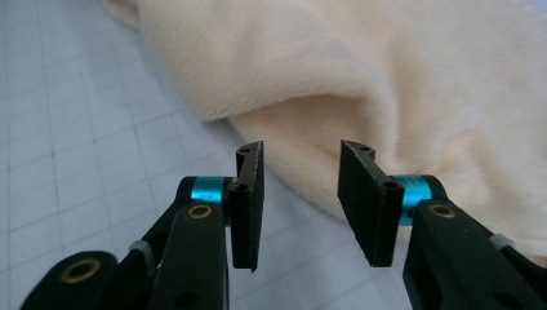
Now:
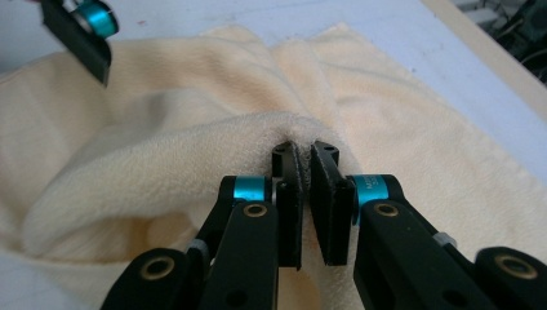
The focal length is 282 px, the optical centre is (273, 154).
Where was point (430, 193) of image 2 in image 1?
[433, 28]
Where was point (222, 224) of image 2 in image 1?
on the gripper
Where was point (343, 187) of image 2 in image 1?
on the gripper
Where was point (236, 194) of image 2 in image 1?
on the gripper
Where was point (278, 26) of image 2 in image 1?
out of view
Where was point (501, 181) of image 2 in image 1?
[506, 14]
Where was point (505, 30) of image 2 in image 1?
out of view
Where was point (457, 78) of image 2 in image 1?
out of view
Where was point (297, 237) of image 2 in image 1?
on the gripper
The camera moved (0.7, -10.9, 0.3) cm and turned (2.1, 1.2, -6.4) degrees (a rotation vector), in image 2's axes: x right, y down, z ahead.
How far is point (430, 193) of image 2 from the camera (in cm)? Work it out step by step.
Same point in image 1: (433, 28)
Lens distortion: small
Corrected for the turn = (433, 28) rotated by (-2.1, -1.2, 6.4) degrees = (435, 59)
Shift in y = 59 - 193 = -134 px
Pixels from centre = 59 - 154 = -95 px
Depth = (focal length · move down - pixels from centre · move ahead) / shift = (282 · (-10.9) - (-95) · 0.3) / (-134) = (-3073.8 - (-28.5)) / (-134) = -3045.3 / (-134) = 22.7 cm
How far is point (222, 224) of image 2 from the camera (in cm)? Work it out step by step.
Same point in image 1: it moves with the camera, so can't triangulate
Estimated depth ≈ 7.2 cm
